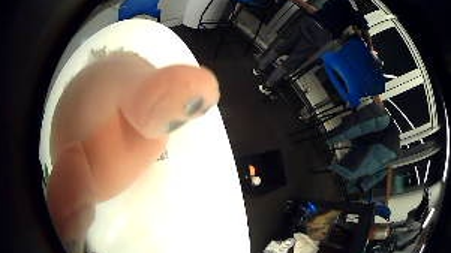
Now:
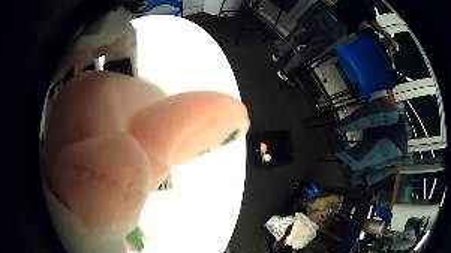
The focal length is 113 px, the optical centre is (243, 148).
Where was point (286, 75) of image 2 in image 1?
[269, 89]
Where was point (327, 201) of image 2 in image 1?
[327, 218]
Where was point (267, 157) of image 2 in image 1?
[256, 181]
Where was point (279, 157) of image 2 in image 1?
[270, 179]
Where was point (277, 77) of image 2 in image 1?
[260, 92]
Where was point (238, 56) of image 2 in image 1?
[218, 71]
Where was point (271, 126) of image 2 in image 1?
[258, 145]
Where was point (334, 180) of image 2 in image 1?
[326, 189]
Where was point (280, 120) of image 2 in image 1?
[267, 138]
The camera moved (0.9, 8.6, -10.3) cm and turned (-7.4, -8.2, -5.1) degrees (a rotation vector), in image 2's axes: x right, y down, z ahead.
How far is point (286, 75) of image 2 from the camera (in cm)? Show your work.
Same point in image 1: (269, 89)
Lens distortion: too large to triangulate
Estimated depth ≈ 121.4 cm
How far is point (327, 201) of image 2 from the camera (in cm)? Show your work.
Same point in image 1: (327, 218)
Lens distortion: too large to triangulate
Estimated depth ≈ 70.5 cm
